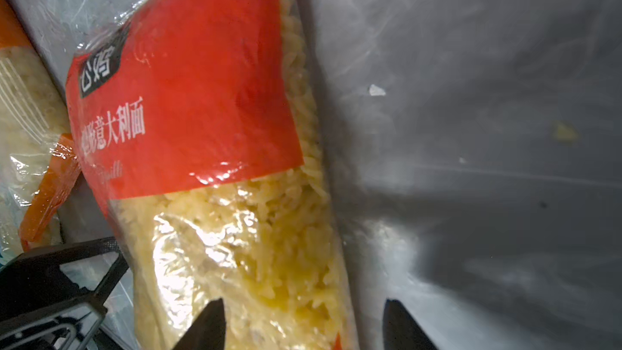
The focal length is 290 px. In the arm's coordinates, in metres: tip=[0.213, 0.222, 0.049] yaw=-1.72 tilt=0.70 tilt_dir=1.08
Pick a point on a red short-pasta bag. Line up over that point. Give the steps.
Red short-pasta bag: pixel (192, 108)
Where the gripper would land: (312, 298)
Offset right in the image ≈ -0.042 m
Offset up in the image ≈ 0.060 m
Image right, in the arm's axes = (cos(yaw), sin(yaw)) = (cos(-1.72), sin(-1.72)) = (-0.149, -0.989)
Image up, in the arm's axes = (-sin(yaw), cos(yaw)) = (0.989, -0.149)
Move = offset right * image right + offset up * image up = -0.042 * (-0.149, -0.989) + 0.060 * (0.989, -0.149) = (0.066, 0.033) m
Target = tip + move = (0.213, 0.222) + (0.066, 0.033) = (0.279, 0.255) m
Length of the move = sqrt(0.066^2 + 0.033^2) = 0.074 m
Lined up already (within 0.02 m)? 0.074 >= 0.02, so no
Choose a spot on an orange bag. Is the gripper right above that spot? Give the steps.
Orange bag: pixel (2, 105)
Where the gripper would land: (312, 298)
Offset right in the image ≈ -0.338 m
Offset up in the image ≈ 0.042 m
Image right, in the arm's axes = (cos(yaw), sin(yaw)) = (cos(-1.72), sin(-1.72)) = (-0.149, -0.989)
Image up, in the arm's axes = (-sin(yaw), cos(yaw)) = (0.989, -0.149)
Move = offset right * image right + offset up * image up = -0.338 * (-0.149, -0.989) + 0.042 * (0.989, -0.149) = (0.092, 0.328) m
Target = tip + move = (0.213, 0.222) + (0.092, 0.328) = (0.305, 0.550) m
Length of the move = sqrt(0.092^2 + 0.328^2) = 0.341 m
Lined up (within 0.02 m)? 0.341 >= 0.02, so no
